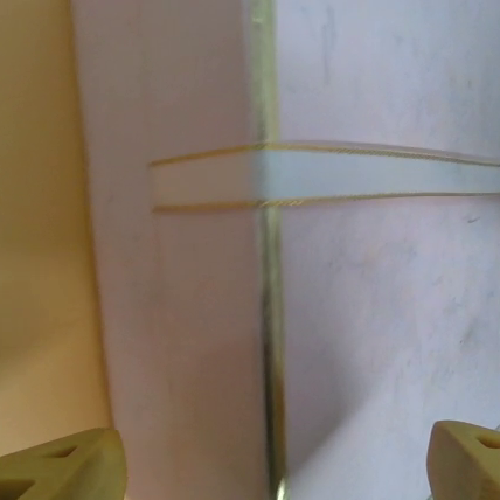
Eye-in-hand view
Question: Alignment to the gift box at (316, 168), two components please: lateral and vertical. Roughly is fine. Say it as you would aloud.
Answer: right by eight millimetres, up by fifty-three millimetres

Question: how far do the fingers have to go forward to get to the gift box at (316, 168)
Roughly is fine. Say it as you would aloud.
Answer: fourteen millimetres

